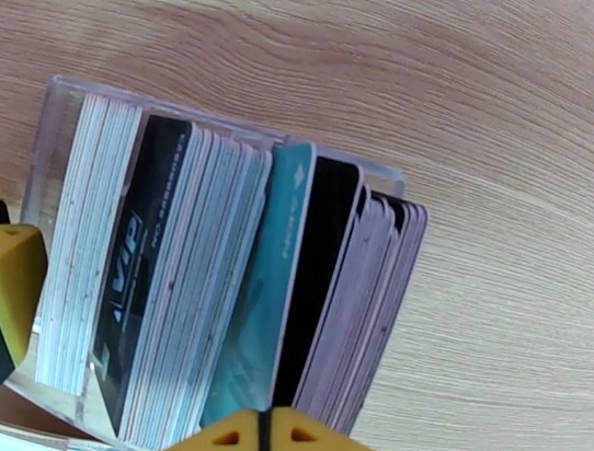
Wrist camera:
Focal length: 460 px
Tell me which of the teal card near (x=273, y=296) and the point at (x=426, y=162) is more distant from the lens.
That's the point at (x=426, y=162).

